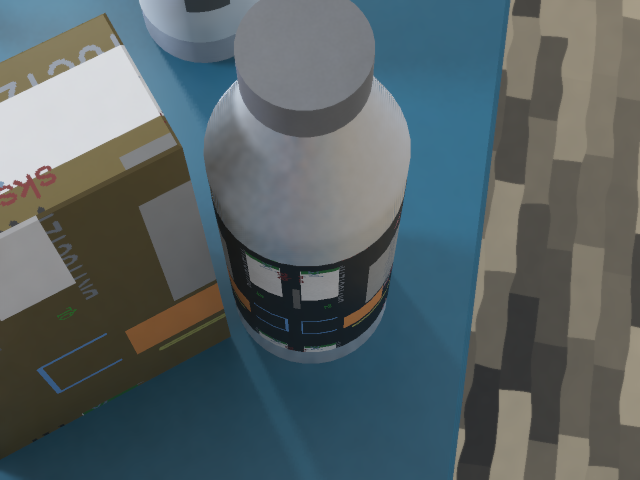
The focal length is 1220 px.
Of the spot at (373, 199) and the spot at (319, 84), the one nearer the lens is the spot at (319, 84).
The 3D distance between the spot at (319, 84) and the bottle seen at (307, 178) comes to 31 mm.
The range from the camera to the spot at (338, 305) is 348 mm.
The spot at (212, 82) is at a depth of 441 mm.
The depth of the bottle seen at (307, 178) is 280 mm.
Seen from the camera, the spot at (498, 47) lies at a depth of 446 mm.
